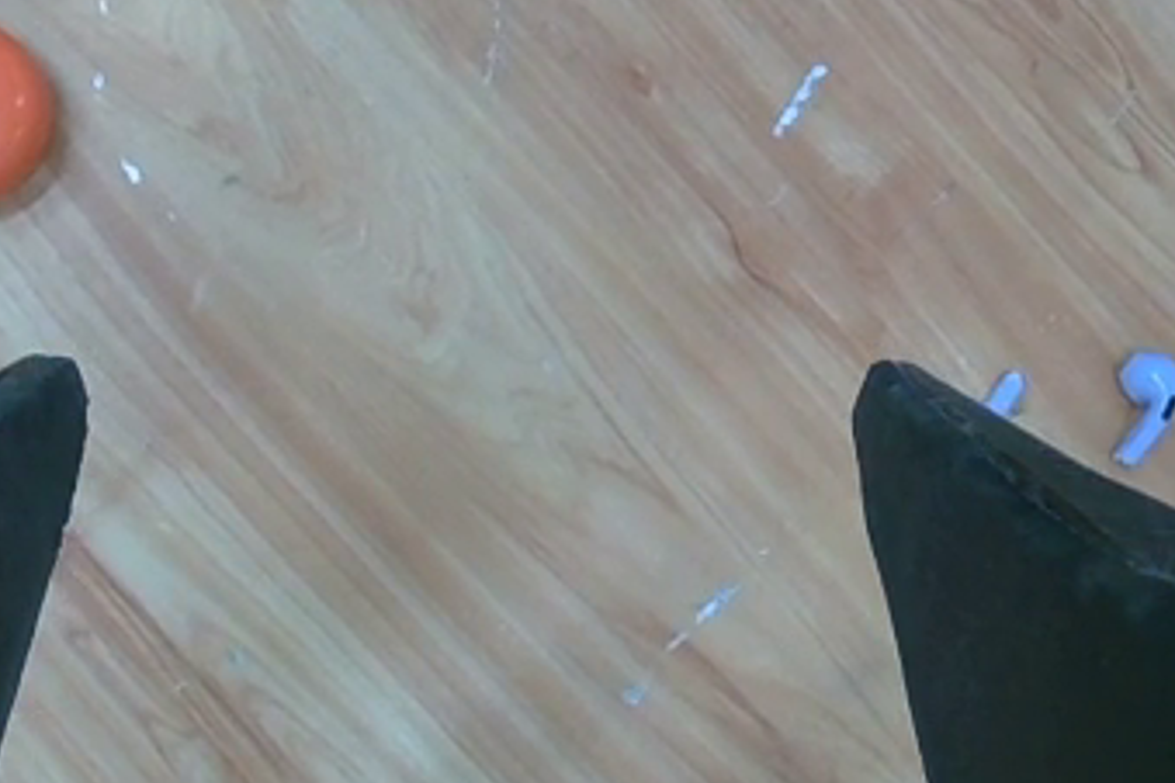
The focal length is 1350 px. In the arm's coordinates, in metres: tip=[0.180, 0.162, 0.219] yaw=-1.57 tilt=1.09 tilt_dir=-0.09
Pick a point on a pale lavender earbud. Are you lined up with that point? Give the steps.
Pale lavender earbud: pixel (1152, 382)
Going straight down, the gripper lands at: (359, 468)
Gap right in the picture ≈ 0.221 m
Gap up in the picture ≈ 0.026 m
Picture right, in the arm's axes = (cos(yaw), sin(yaw)) = (cos(-1.57), sin(-1.57)) = (0.001, -1.000)
Picture up, in the arm's axes = (-sin(yaw), cos(yaw)) = (1.000, 0.001)
Move = gap right × picture right + gap up × picture up = 0.221 × (0.001, -1.000) + 0.026 × (1.000, 0.001) = (0.026, -0.221) m
Target = tip + move = (0.180, 0.162) + (0.026, -0.221) = (0.206, -0.059) m
Length of the move = √(0.026² + (-0.221)²) = 0.223 m
Lined up (within 0.02 m)? 0.223 ≥ 0.02, so no
